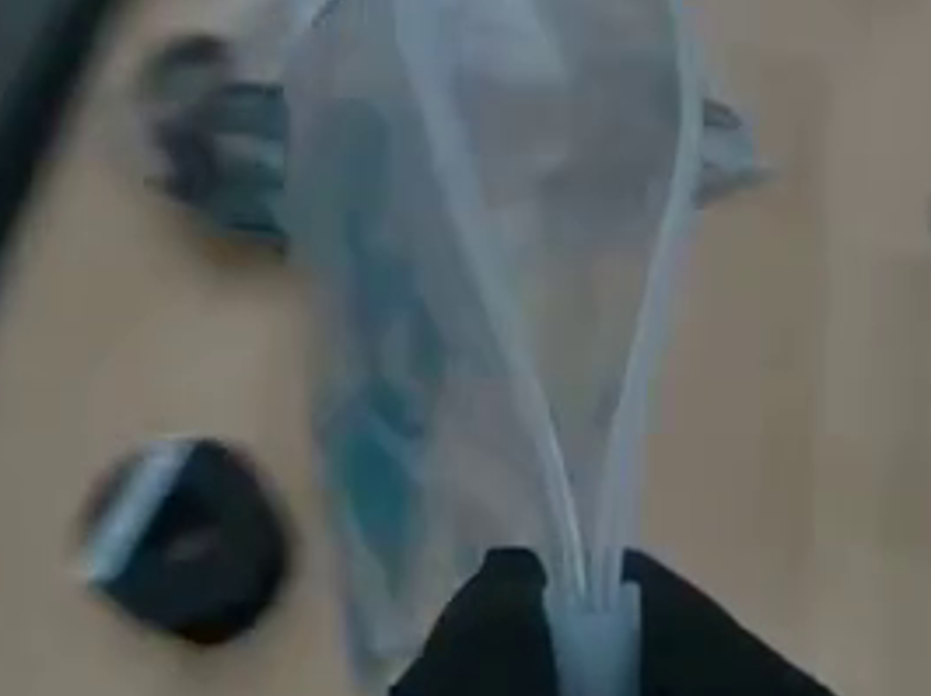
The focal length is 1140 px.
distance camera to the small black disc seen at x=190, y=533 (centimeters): 38.8
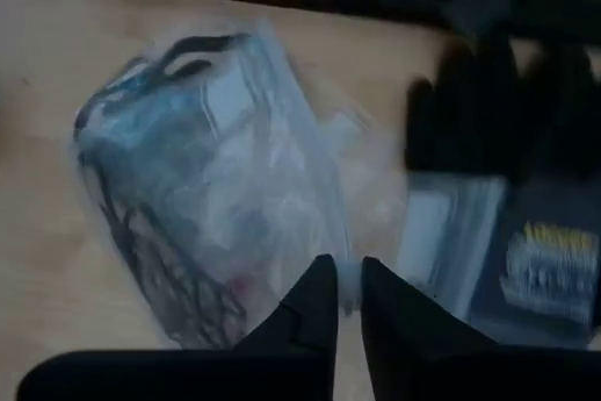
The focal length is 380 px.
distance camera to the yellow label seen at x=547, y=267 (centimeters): 18.3
